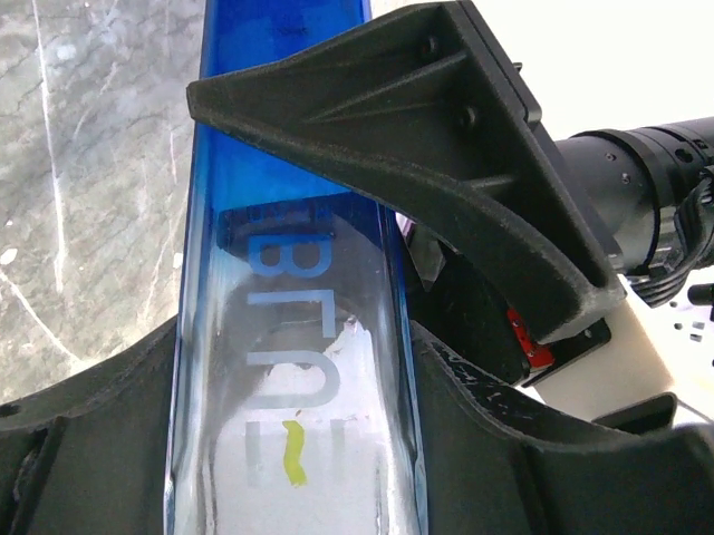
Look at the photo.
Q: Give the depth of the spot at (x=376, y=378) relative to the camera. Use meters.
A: 0.116 meters or so.
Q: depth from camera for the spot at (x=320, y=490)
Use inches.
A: The camera is 4.1 inches from the spot at (x=320, y=490).
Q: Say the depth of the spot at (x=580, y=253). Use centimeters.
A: 10.7 centimeters, roughly.
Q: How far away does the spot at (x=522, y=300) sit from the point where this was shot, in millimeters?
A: About 115 millimeters.
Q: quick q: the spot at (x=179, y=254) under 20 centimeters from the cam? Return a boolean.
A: False
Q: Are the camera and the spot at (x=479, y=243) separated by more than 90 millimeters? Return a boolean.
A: True
